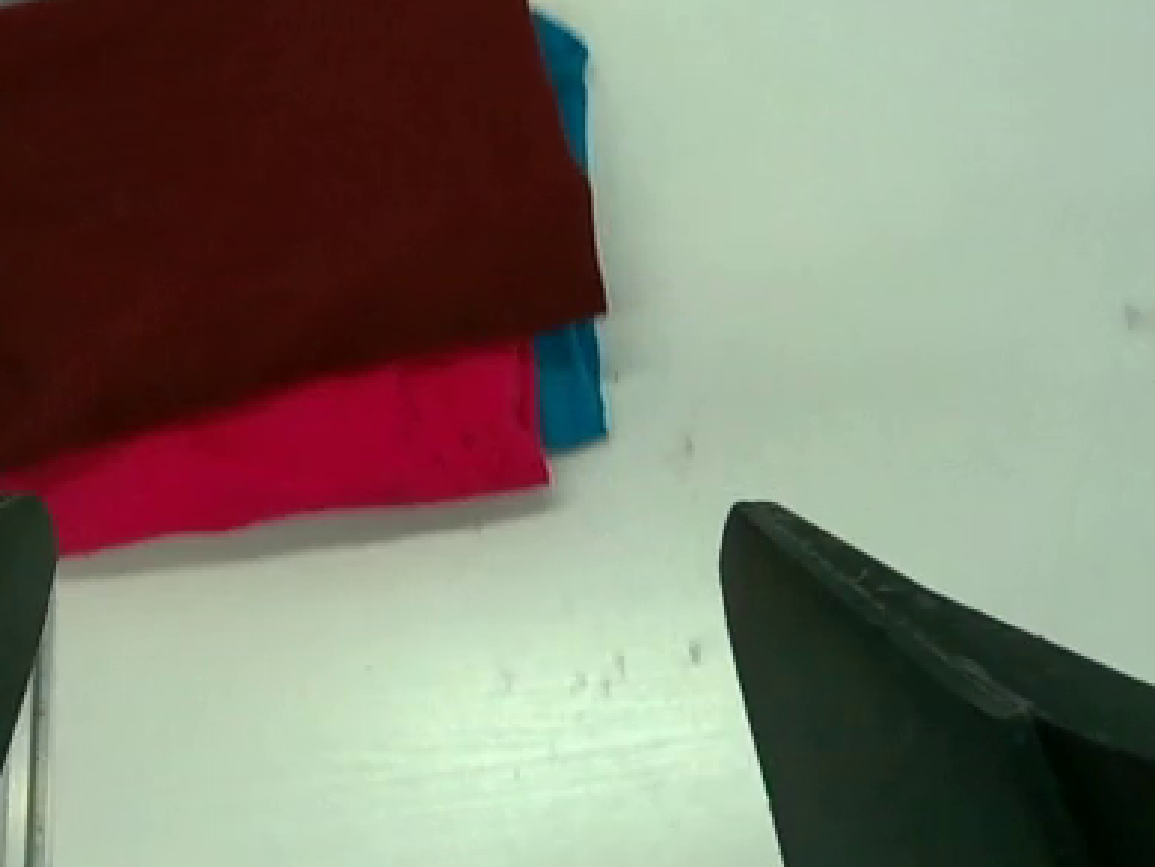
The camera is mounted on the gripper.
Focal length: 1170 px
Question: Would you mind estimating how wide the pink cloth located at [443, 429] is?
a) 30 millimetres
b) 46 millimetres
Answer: b

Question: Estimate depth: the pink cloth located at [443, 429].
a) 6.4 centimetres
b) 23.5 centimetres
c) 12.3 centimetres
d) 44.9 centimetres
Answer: d

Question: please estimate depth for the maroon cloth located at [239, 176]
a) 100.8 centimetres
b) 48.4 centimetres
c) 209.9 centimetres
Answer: b

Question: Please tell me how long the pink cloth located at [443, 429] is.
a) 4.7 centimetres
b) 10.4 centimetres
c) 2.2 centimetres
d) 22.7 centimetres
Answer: d

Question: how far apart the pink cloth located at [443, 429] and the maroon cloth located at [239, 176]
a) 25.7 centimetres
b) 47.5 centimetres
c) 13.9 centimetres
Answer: c

